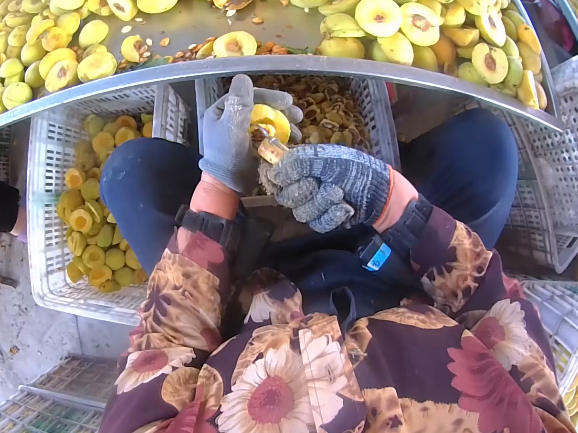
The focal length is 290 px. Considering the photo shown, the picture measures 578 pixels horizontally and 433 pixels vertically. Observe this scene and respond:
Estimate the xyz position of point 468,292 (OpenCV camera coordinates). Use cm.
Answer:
(18.8, 6.9, 25.3)

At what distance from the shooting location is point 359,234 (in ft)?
1.066

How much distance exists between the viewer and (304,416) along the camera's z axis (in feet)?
0.522

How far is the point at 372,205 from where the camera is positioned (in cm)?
28.8

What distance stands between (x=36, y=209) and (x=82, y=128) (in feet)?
0.982

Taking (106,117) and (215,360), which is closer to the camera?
(215,360)

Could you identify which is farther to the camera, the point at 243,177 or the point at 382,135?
the point at 382,135

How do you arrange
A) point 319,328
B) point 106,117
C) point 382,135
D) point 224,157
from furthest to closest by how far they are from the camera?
point 106,117, point 382,135, point 224,157, point 319,328

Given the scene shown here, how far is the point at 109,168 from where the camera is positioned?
0.311 metres

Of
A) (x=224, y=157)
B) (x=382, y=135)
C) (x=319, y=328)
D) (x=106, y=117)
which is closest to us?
(x=319, y=328)

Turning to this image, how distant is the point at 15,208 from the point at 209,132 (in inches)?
33.46

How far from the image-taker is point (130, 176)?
0.307 meters

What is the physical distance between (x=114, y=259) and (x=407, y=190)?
675 millimetres

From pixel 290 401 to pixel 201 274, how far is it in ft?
0.558

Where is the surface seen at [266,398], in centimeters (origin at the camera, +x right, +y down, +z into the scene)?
(-0.9, 12.1, 16.9)

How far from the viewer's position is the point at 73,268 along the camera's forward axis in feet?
2.033

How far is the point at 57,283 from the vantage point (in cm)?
56.5

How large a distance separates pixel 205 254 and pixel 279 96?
0.598ft

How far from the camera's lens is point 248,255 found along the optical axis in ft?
1.085

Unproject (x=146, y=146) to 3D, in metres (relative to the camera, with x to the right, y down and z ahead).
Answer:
(-0.170, -0.091, 0.324)

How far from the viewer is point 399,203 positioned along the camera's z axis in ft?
0.928

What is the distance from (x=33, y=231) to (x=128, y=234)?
40.5cm
